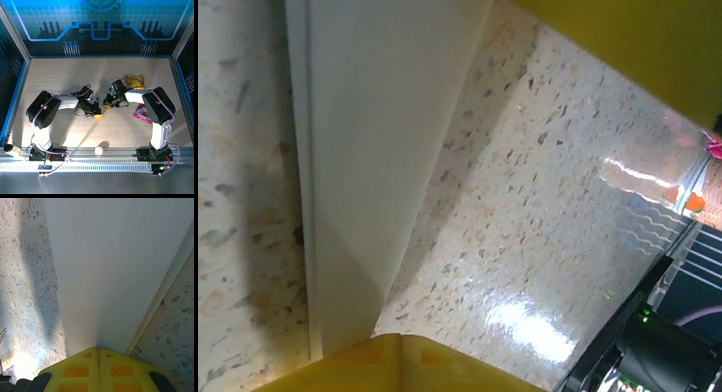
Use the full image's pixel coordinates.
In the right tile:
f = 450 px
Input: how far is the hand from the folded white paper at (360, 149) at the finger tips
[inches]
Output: About 2.0 inches from the folded white paper at (360, 149).
